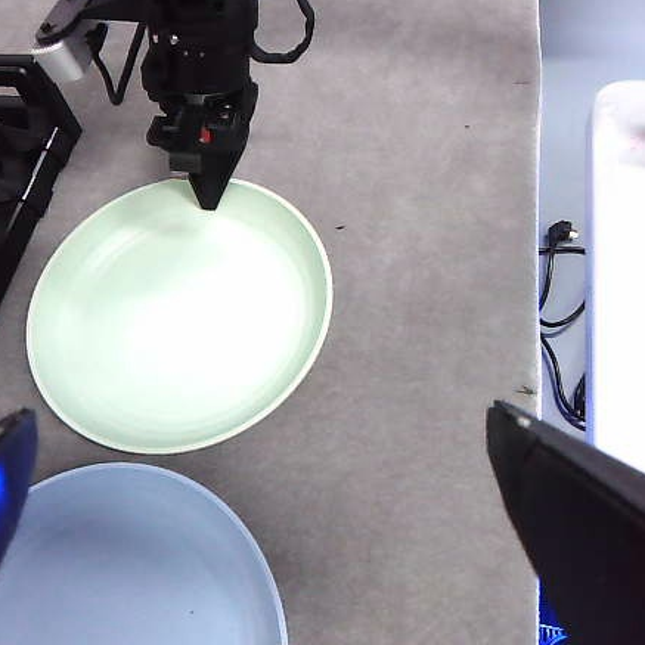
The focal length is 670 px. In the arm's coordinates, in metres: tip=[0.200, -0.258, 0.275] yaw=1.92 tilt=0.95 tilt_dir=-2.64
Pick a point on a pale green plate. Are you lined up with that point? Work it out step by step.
Pale green plate: pixel (179, 321)
Spot straight below the gripper: (379, 628)
Gap right in the image ~ -0.112 m
Gap up in the image ~ 0.186 m
Image right, in the arm's axes = (cos(yaw), sin(yaw)) = (cos(1.92), sin(1.92)) = (-0.342, 0.940)
Image up, in the arm's axes = (-sin(yaw), cos(yaw)) = (-0.940, -0.342)
Move = gap right * image right + gap up * image up = -0.112 * (-0.342, 0.940) + 0.186 * (-0.940, -0.342) = (-0.137, -0.169) m
Target = tip + move = (0.200, -0.258) + (-0.137, -0.169) = (0.063, -0.427) m
Length of the move = sqrt((-0.137)**2 + (-0.169)**2) = 0.218 m
Lined up (within 0.02 m)? 0.218 >= 0.02, so no
